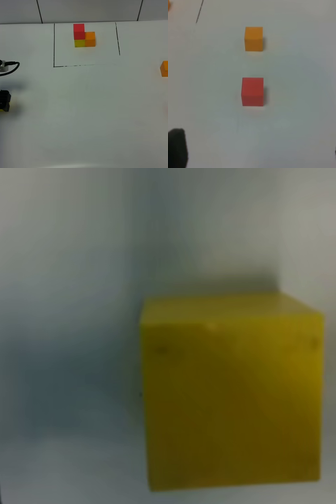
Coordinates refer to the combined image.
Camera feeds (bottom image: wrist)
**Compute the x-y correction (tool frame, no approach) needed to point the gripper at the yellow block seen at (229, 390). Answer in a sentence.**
It needs 0.8 cm to the right and 2.7 cm up.

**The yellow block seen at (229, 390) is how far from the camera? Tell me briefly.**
About 11.2 cm from the camera.

